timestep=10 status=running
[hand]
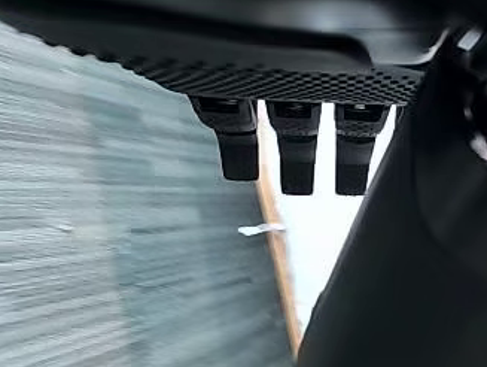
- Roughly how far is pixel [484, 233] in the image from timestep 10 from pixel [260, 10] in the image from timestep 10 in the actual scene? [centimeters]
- 4.6 centimeters.
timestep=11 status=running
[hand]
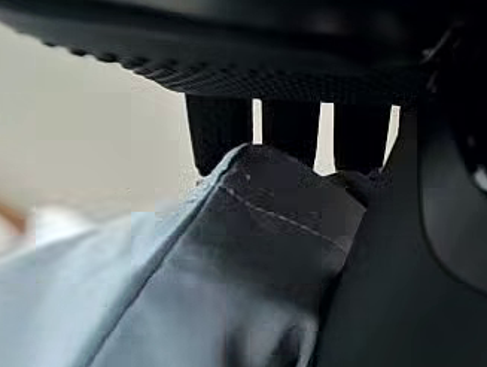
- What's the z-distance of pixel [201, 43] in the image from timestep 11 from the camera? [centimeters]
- 7.4 centimeters.
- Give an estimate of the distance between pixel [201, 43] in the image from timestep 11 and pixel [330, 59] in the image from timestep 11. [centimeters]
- 2.1 centimeters.
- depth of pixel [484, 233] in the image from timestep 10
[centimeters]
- 6.0 centimeters.
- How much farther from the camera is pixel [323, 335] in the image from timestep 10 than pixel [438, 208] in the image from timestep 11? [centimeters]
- 2.1 centimeters.
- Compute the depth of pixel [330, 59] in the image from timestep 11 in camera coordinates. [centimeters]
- 7.4 centimeters.
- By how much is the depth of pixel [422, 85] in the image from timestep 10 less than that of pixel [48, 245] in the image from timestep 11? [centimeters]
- 6.4 centimeters.
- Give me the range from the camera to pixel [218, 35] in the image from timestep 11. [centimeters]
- 7.1 centimeters.
